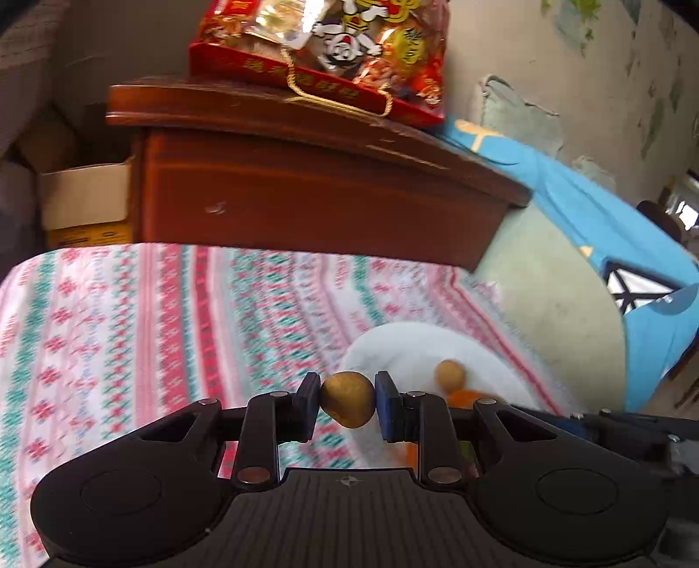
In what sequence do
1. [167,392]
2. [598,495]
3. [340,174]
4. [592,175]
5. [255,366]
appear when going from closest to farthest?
[598,495]
[167,392]
[255,366]
[340,174]
[592,175]

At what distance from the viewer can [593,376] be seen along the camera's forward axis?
0.322 m

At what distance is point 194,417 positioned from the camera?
85 millimetres

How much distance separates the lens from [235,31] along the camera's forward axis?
288mm

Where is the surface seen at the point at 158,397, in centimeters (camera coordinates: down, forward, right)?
(6.2, 17.8, -12.4)

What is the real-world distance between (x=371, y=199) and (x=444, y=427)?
260 mm

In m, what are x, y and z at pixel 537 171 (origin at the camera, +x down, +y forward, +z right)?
(-0.186, 0.387, 0.269)

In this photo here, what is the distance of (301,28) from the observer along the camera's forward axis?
308 mm

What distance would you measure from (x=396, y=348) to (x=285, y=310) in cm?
10.3

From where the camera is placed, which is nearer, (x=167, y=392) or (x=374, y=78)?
(x=167, y=392)

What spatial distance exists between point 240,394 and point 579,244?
0.415 m

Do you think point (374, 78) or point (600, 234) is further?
point (374, 78)

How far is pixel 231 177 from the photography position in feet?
0.764

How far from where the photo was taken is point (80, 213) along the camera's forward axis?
0.896ft

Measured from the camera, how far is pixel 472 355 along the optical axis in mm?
307

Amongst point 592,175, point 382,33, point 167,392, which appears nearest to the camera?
point 167,392

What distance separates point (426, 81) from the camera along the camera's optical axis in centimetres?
41.2

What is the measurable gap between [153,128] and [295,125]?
0.108 m

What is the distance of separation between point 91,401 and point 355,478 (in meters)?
0.193

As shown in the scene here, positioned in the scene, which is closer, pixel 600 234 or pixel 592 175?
pixel 600 234

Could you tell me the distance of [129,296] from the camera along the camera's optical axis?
0.223m

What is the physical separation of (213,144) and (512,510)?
26.1 centimetres

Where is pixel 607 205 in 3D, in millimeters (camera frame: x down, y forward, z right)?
(-120, 300, 322)
